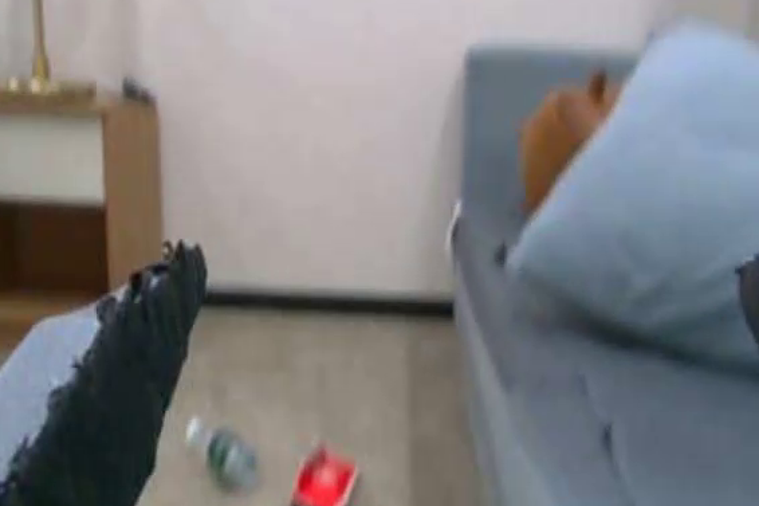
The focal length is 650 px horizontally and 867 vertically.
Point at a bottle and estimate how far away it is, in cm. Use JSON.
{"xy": [232, 463], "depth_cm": 108.3}
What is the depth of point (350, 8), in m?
1.741
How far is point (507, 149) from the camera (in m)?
1.658
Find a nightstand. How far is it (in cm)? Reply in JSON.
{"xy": [44, 188], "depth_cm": 145.6}
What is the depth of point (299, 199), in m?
1.818
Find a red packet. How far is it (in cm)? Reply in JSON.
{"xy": [326, 477], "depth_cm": 108.1}
